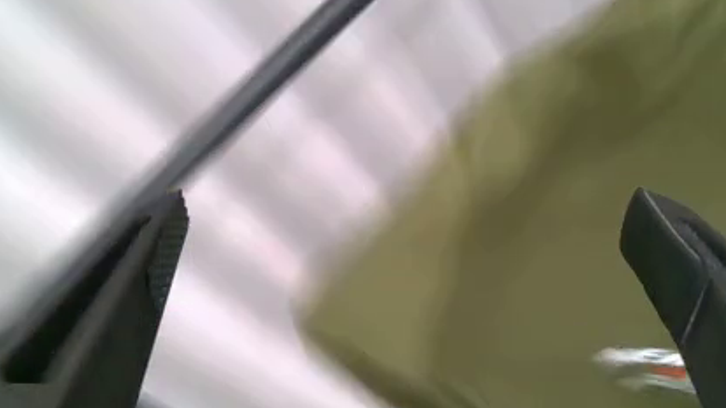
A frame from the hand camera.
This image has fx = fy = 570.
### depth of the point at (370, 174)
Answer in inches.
Approximately 48.2 inches.

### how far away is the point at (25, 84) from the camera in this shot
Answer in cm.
It's roughly 88.7 centimetres from the lens.

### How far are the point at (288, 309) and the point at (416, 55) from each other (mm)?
Roughly 607 millimetres in a straight line.

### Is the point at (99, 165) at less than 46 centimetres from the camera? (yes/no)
No.

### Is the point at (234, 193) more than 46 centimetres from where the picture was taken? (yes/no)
Yes.

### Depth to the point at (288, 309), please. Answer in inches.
That's 49.0 inches.

